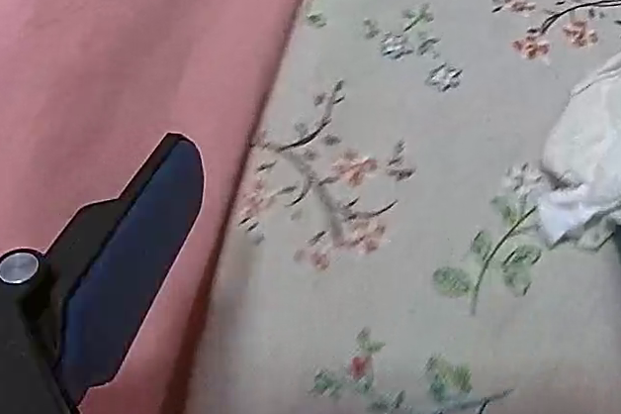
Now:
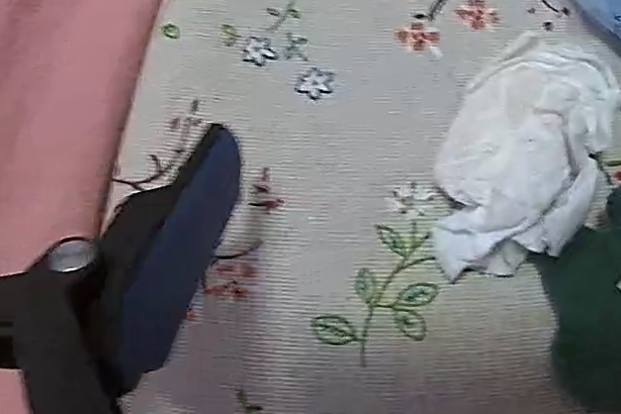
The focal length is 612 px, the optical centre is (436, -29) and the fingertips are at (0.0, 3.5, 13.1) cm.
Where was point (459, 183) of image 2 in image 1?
[567, 164]
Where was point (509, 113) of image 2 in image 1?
[609, 113]
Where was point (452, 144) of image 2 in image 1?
[560, 135]
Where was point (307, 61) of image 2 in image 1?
[437, 58]
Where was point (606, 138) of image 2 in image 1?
out of view
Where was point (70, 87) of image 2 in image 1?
[222, 58]
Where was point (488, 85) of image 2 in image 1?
[591, 90]
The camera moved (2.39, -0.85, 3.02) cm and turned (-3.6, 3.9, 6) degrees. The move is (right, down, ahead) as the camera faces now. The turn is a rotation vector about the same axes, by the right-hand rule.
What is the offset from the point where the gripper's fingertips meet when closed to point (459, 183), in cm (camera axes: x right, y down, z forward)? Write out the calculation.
In image 1: (567, 164)
Lens distortion: too large to triangulate
Estimated depth ≈ 13.3 cm
Right of the camera ≈ 0.5 cm
Down from the camera ≈ 4.8 cm
Offset = (right, down, depth) - fingertips = (0.5, 4.8, 13.3) - (0.0, 3.5, 13.1) = (0.5, 1.3, 0.2) cm
Would closing now pinch that exact spot? maybe
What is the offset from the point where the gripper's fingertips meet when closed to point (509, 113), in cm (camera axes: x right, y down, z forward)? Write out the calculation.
In image 1: (609, 113)
Lens distortion: too large to triangulate
Estimated depth ≈ 14.0 cm
Right of the camera = (x - centre x) * depth / focal length = (509 - 436) * 14.0 / 612 = 1.7 cm
Down from the camera = (y - centre y) * depth / focal length = (113 - (-29)) * 14.0 / 612 = 3.2 cm
Offset = (right, down, depth) - fingertips = (1.7, 3.2, 14.0) - (0.0, 3.5, 13.1) = (1.7, -0.3, 0.9) cm
Would closing now pinch that exact spot? maybe
